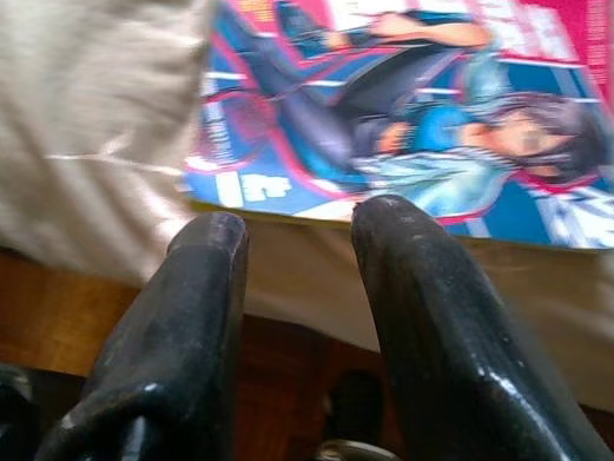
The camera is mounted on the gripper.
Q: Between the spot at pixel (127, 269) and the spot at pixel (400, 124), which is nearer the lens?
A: spot at pixel (400, 124)
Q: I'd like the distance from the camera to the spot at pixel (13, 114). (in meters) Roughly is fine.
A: 0.27
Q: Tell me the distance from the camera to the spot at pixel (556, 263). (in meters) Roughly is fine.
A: 0.24
